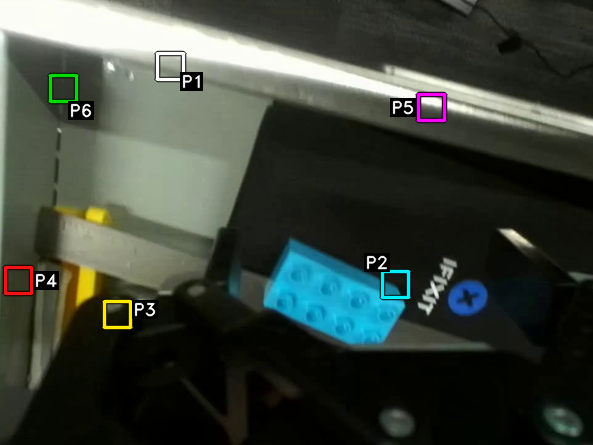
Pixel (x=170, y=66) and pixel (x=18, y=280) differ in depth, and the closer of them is pixel (x=170, y=66).
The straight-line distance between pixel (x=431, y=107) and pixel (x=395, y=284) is 105 millimetres.
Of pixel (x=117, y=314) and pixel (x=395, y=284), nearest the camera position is pixel (x=117, y=314).
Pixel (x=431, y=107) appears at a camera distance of 180 millimetres.
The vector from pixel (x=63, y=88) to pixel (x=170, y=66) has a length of 108 millimetres.
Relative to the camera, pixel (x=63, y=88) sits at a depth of 242 millimetres.
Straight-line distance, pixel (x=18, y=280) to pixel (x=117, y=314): 174 millimetres.
